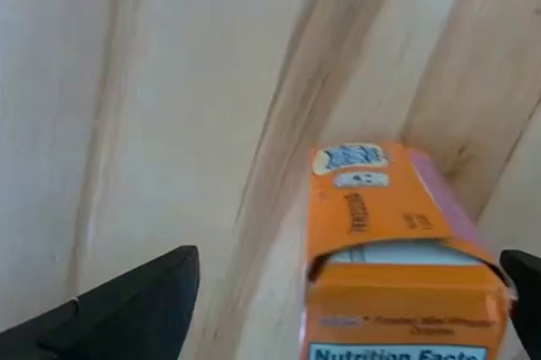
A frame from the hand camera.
Is the orange cereal box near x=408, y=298 inside 16 mm of the manipulator's finger tips? Write 1 for yes and 0 for no.
Answer:
0
